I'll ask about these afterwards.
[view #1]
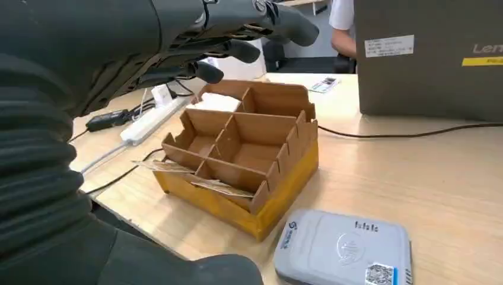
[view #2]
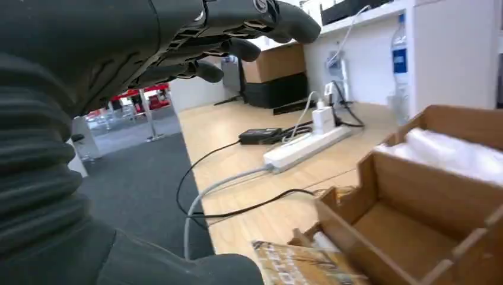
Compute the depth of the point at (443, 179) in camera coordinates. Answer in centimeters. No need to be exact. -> 17 cm
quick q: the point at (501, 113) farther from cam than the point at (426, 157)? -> No
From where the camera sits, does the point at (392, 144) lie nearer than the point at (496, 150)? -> No
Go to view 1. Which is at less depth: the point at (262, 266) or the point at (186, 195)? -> The point at (262, 266)
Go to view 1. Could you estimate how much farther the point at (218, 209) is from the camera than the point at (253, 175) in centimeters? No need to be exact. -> 5 cm
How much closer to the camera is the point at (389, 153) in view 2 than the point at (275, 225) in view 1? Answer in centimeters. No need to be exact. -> 13 cm
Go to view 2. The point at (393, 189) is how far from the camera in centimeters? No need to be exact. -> 22 cm
